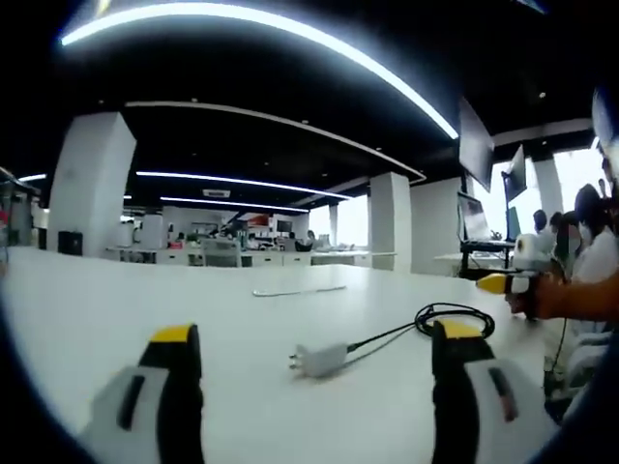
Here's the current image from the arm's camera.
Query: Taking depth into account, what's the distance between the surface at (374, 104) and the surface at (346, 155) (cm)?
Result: Approximately 162 cm.
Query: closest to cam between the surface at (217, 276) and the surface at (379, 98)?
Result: Should be the surface at (217, 276).
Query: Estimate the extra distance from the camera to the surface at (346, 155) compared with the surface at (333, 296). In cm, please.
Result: Roughly 349 cm.
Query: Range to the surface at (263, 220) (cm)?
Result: 626 cm.
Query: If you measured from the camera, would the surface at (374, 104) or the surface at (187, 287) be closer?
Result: The surface at (187, 287) is the nearer one.
